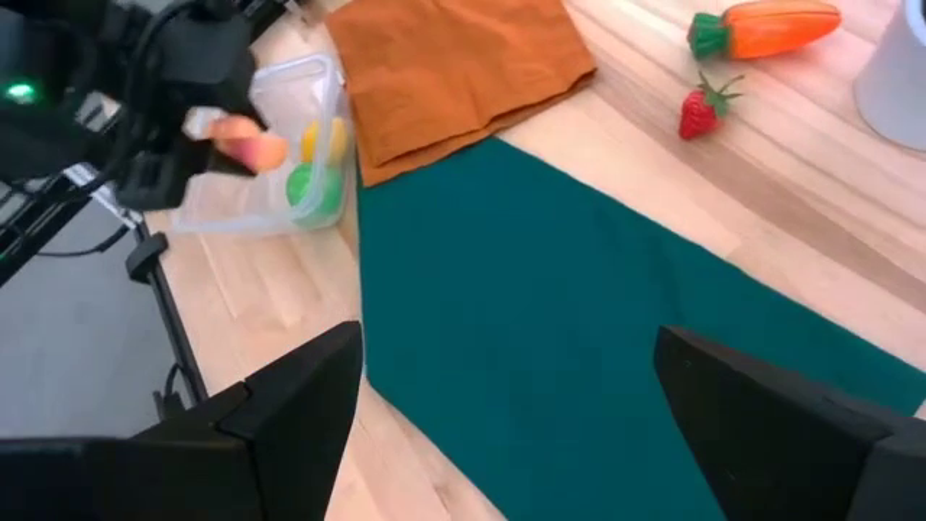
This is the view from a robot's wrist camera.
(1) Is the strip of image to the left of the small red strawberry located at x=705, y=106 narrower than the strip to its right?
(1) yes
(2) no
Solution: 2
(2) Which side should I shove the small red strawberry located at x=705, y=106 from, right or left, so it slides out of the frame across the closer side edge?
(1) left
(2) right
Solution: 1
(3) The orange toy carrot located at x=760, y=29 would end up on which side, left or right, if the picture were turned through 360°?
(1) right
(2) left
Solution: 1
